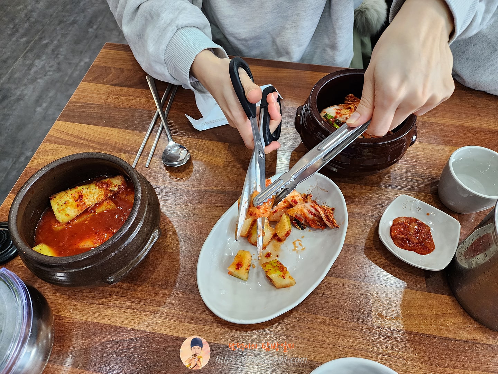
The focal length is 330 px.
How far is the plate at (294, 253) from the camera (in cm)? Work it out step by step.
Edge pixels: (196, 276), (348, 224)
Real size ≈ 19.9 cm
Apparent size = √((348 − 196)² + (276 − 224)²) = 161 px
Distance from the camera = focal length × real size ÷ apparent size = 330 × 19.9 ÷ 161 = 40.8 cm
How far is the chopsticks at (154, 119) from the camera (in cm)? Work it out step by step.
Edge pixels: (171, 84), (135, 167)
Real size ≈ 14.8 cm
Apparent size = √((171 − 135)² + (167 − 84)²) = 90 px
Distance from the camera = focal length × real size ÷ apparent size = 330 × 14.8 ÷ 90 = 54.3 cm
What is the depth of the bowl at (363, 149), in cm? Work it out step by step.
Edge pixels: (313, 86), (397, 161)
Real size ≈ 16.1 cm
Apparent size = √((397 − 313)² + (161 − 86)²) = 113 px
Distance from the camera = focal length × real size ÷ apparent size = 330 × 16.1 ÷ 113 = 47.0 cm
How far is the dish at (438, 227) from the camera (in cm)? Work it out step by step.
Edge pixels: (382, 215), (455, 252)
Real size ≈ 10.2 cm
Apparent size = √((455 − 382)² + (252 − 215)²) = 82 px
Distance from the camera = focal length × real size ÷ apparent size = 330 × 10.2 ÷ 82 = 41.0 cm
